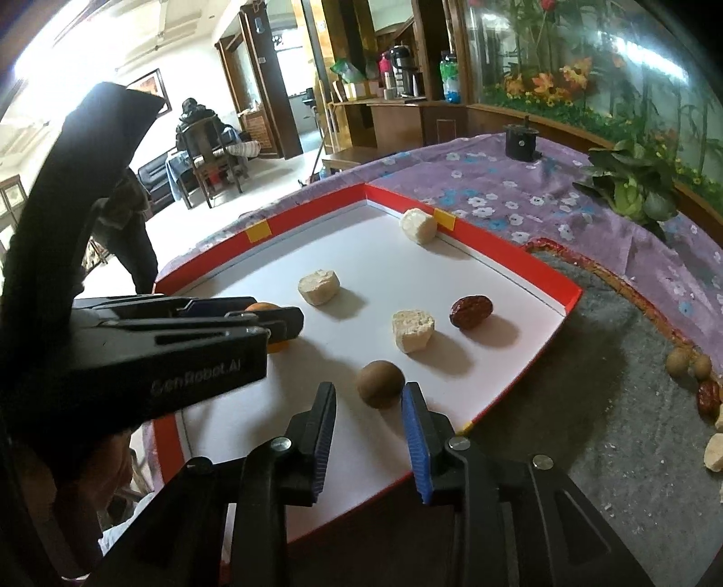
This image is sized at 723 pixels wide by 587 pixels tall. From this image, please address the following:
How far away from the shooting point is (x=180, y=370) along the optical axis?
0.062 metres

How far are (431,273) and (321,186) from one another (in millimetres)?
248

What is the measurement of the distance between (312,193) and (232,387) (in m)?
0.345

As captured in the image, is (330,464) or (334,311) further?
(334,311)

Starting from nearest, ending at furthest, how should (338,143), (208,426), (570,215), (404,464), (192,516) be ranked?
(192,516) < (404,464) < (208,426) < (570,215) < (338,143)

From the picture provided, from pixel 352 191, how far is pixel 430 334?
0.221m

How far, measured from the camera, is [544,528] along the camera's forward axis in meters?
0.040

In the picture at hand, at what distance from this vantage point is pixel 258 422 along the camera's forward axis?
14.4cm

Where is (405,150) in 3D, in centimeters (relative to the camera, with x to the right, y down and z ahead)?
(24.2, -101.5, 142.1)

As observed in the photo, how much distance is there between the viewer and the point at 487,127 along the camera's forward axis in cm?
105.5

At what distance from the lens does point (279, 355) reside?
0.575ft

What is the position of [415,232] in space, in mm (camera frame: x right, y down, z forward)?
(44, -76, 228)

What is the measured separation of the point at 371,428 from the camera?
13.6cm

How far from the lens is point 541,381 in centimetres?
13.8

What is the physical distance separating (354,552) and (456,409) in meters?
0.091

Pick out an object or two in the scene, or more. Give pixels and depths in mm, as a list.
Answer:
- small brown fruit (380, 384): 130 mm
- grey mat (601, 361): 138 mm

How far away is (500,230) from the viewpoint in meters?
0.250

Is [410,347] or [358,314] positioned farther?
[358,314]
